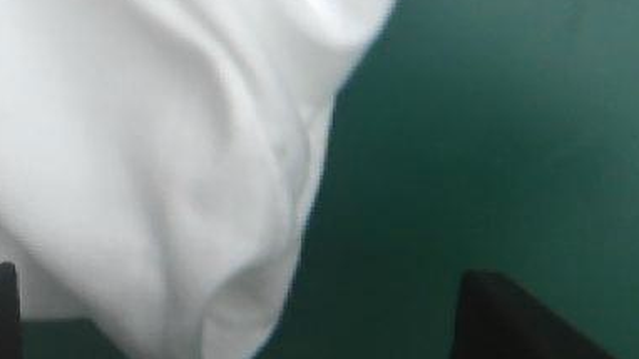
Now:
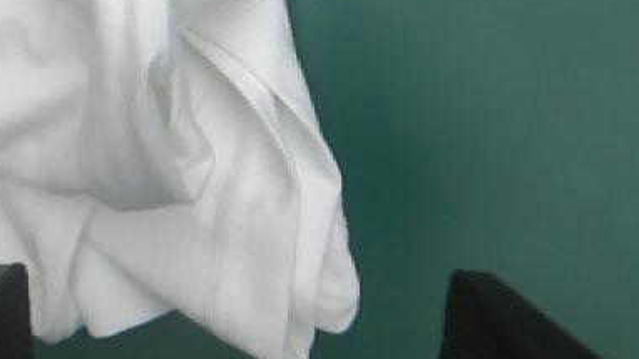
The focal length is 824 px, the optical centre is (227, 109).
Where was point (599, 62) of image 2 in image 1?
out of view
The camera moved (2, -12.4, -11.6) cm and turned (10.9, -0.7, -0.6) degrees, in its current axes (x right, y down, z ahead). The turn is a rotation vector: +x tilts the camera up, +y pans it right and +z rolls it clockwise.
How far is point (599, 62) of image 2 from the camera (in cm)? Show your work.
Same point in image 1: out of view, so can't triangulate
Estimated depth ≈ 23.1 cm
